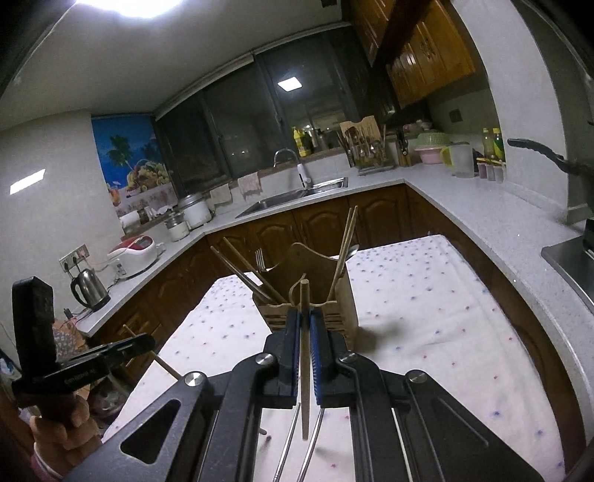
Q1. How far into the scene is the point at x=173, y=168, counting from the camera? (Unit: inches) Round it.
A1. 84 in.

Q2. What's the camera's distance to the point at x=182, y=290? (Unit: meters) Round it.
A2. 1.31 m.

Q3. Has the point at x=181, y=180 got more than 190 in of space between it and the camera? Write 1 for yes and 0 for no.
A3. 0

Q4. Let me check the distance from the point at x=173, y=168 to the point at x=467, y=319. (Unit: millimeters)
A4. 2723 mm.

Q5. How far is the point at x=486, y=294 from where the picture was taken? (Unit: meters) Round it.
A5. 0.32 m.

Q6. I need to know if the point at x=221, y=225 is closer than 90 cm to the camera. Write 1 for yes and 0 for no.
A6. 0

